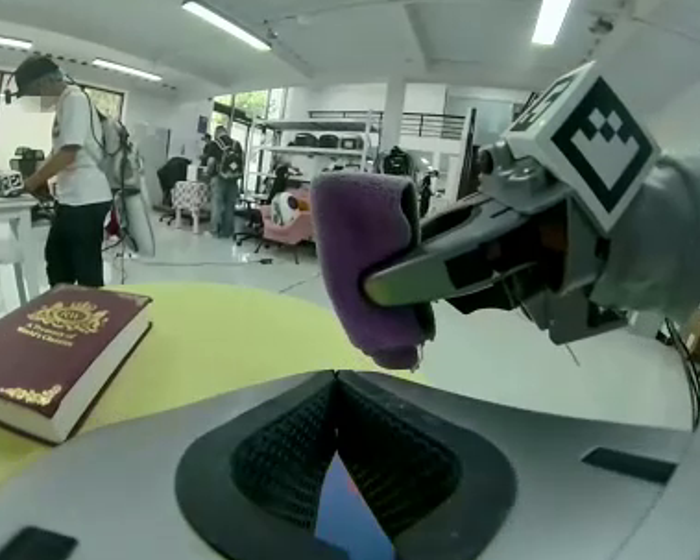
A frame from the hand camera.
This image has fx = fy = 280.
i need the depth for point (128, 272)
Estimated at 2.224 metres.
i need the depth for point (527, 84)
Estimated at 2.856 metres.
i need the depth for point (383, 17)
Estimated at 2.219 metres.
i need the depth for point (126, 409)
Estimated at 0.220 metres.
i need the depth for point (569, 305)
Estimated at 0.158 metres.
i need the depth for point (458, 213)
Estimated at 0.198 metres.
